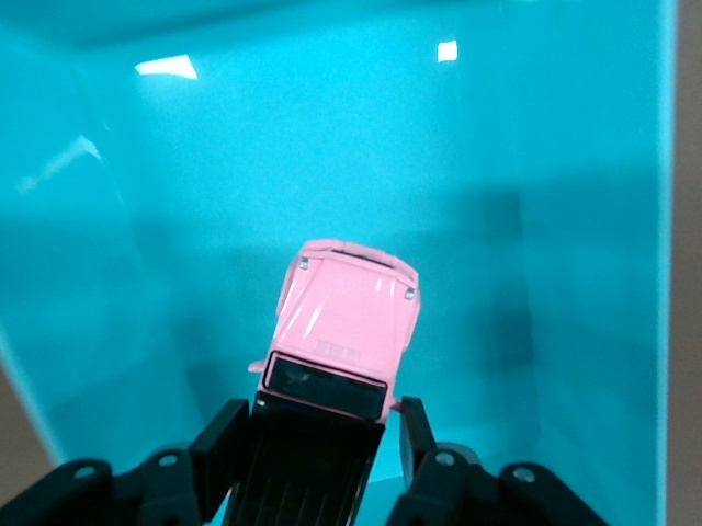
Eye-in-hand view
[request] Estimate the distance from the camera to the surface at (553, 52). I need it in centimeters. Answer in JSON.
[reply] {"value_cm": 18.1}
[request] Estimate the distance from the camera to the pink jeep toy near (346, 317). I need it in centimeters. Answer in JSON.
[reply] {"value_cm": 16.2}
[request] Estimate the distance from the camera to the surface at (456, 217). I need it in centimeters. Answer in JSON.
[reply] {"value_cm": 24.9}
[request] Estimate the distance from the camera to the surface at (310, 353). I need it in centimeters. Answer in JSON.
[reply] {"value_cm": 15.7}
